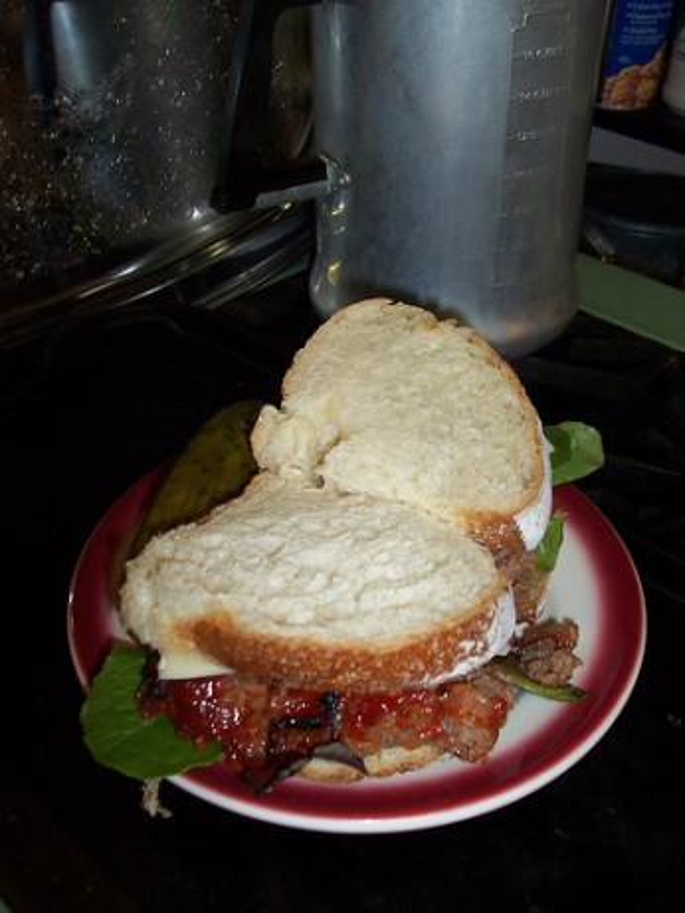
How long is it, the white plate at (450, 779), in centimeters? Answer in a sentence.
It comes to about 20.7 cm.

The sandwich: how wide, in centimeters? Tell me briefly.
14.7 cm

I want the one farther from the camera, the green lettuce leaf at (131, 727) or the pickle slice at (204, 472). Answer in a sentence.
The pickle slice is further away.

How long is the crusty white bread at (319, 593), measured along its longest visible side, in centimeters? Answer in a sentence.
It's 14.3 cm long.

